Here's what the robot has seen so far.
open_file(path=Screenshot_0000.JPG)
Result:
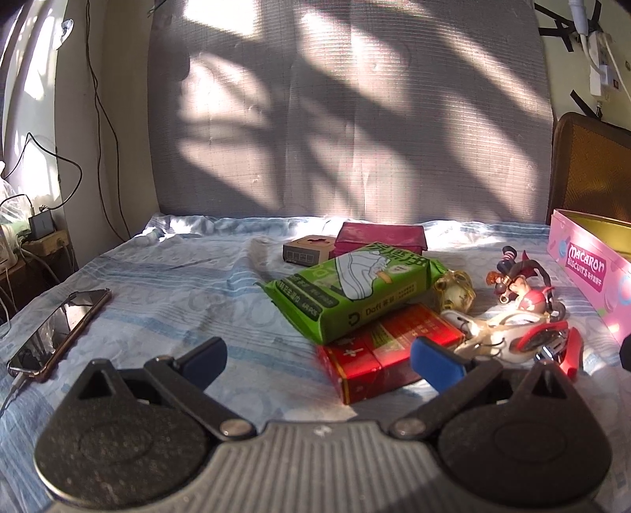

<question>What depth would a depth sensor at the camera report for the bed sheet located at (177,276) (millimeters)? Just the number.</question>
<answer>340</answer>
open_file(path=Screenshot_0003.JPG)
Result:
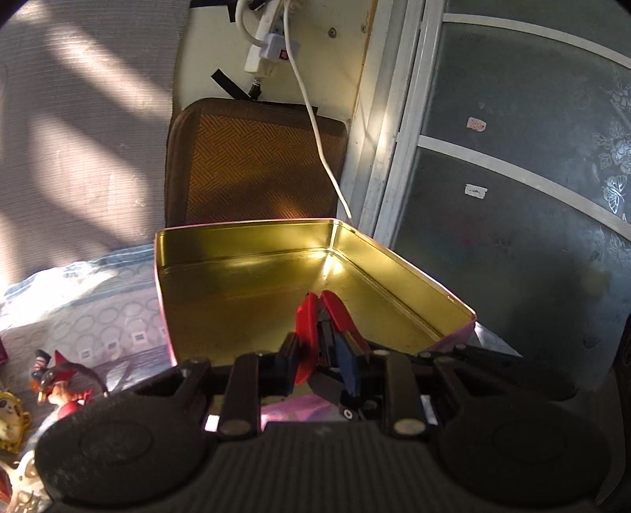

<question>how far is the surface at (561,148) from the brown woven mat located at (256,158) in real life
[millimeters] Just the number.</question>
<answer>493</answer>
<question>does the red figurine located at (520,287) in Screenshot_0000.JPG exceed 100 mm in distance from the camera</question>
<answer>yes</answer>
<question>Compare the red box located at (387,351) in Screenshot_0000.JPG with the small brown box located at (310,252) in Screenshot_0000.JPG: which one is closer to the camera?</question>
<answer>red box</answer>
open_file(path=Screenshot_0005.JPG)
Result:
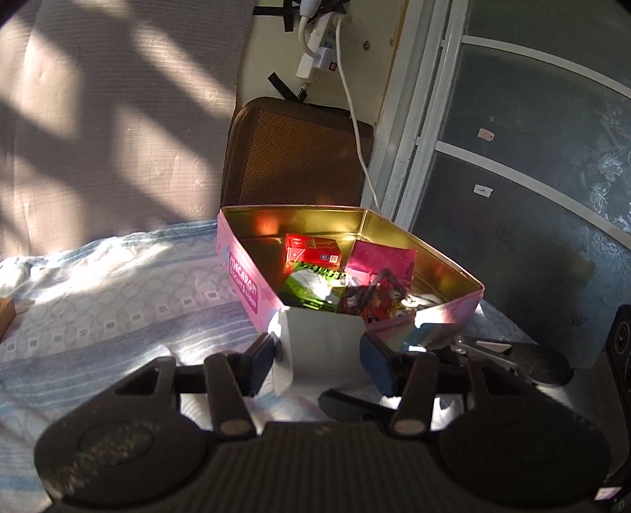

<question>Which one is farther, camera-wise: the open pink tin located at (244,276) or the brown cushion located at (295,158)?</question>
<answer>brown cushion</answer>
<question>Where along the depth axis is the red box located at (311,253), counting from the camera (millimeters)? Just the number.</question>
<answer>467</answer>
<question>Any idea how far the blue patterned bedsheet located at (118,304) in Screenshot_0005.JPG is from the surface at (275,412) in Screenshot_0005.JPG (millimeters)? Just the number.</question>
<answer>226</answer>
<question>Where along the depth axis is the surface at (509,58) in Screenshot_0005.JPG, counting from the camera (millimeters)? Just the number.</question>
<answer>390</answer>
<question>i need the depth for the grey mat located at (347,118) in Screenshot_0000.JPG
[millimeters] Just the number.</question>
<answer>429</answer>
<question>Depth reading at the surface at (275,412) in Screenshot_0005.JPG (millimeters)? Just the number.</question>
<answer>226</answer>
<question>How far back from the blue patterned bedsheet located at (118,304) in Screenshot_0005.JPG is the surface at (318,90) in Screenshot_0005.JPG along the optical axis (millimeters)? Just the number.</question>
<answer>210</answer>
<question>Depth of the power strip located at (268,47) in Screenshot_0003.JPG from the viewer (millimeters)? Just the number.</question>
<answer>315</answer>
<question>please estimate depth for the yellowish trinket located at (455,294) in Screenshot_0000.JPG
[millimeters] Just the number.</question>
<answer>228</answer>
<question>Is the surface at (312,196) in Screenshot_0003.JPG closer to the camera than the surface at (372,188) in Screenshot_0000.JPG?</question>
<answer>no</answer>
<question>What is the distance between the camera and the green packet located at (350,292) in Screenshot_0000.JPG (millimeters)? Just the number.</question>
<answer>196</answer>
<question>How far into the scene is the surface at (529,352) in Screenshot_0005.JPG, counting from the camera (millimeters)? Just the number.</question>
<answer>160</answer>
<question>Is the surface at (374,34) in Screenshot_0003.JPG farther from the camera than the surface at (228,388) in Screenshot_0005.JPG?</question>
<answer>yes</answer>
